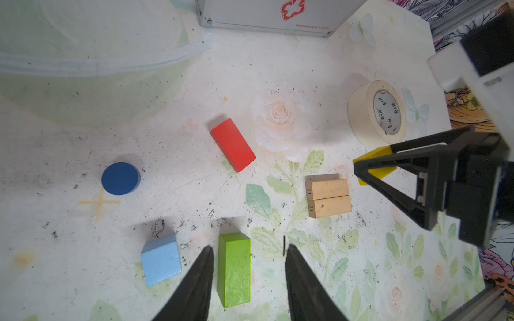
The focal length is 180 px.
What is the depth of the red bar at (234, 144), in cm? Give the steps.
True size ~ 3.3 cm
Edges: (222, 152), (244, 138)
Apparent size = sqrt((244 - 222)**2 + (152 - 138)**2) = 26 px
Depth = focal length * true size / apparent size = 180 * 3.3 / 26 = 22.8 cm
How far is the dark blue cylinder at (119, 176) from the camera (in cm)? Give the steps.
True size ~ 3.0 cm
Edges: (118, 162), (122, 194)
Apparent size = sqrt((122 - 118)**2 + (194 - 162)**2) = 32 px
Depth = focal length * true size / apparent size = 180 * 3.0 / 32 = 16.9 cm
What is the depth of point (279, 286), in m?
0.240
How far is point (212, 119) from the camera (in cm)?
23.8
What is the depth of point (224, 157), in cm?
23.6
